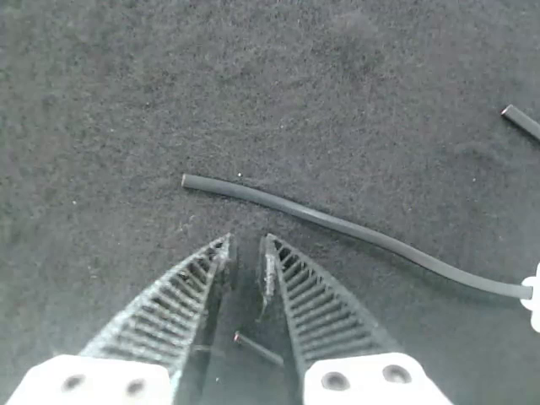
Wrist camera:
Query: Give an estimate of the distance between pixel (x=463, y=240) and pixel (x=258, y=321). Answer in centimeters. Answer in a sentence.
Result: The estimated distance from pixel (x=258, y=321) to pixel (x=463, y=240) is 8.3 cm.
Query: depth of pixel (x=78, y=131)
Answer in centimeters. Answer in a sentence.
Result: Along the camera's viewing axis, pixel (x=78, y=131) is 13.6 cm out.
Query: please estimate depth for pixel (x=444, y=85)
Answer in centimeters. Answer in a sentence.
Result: Pixel (x=444, y=85) lies at roughly 14.8 cm from the camera.
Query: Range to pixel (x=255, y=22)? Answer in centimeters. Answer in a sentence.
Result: The distance between the lens and pixel (x=255, y=22) is 14.3 cm.
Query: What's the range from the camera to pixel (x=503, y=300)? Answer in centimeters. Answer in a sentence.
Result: Pixel (x=503, y=300) lies at roughly 14.7 cm from the camera.
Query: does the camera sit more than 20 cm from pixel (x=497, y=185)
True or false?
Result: false
